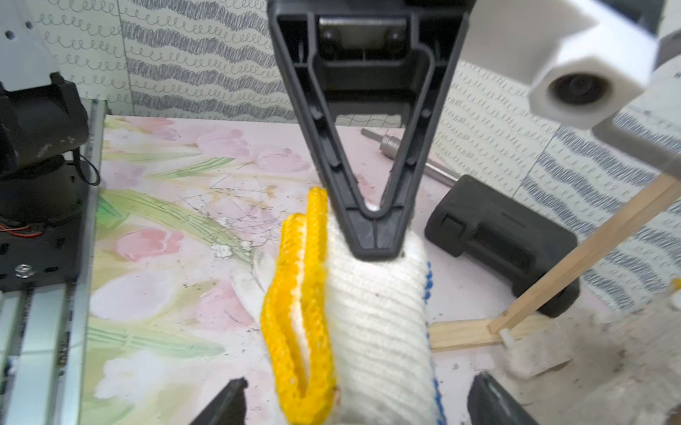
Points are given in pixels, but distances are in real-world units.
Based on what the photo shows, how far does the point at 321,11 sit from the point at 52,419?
319 mm

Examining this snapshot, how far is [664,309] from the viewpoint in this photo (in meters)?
0.189

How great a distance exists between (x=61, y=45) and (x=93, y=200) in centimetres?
29.6

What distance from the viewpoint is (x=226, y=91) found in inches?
26.08

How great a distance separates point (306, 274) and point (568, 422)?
27.7cm

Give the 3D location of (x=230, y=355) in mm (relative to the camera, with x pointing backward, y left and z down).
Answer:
(-291, 105, 129)

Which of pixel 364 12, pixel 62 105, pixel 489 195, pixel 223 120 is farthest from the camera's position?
pixel 223 120

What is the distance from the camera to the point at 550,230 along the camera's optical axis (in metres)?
0.506

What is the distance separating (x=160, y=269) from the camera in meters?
0.344

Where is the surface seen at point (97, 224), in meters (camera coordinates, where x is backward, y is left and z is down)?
(-0.369, 0.286, 0.014)

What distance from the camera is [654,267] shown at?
464mm

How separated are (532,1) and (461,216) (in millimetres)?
386

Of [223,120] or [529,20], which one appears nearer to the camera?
[529,20]

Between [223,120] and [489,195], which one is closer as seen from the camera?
[489,195]

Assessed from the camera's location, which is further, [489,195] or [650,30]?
[489,195]

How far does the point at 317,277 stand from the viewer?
0.078 metres

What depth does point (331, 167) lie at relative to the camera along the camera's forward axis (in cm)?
10.1

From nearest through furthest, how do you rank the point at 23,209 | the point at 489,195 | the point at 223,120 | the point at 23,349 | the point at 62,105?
the point at 23,349 → the point at 62,105 → the point at 23,209 → the point at 489,195 → the point at 223,120

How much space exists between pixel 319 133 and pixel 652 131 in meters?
0.626

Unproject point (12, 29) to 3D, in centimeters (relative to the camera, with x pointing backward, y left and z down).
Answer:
(-24.7, 25.0, -13.0)

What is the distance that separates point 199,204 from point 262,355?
235mm

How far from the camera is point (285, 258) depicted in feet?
0.285

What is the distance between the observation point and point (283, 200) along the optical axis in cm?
49.4
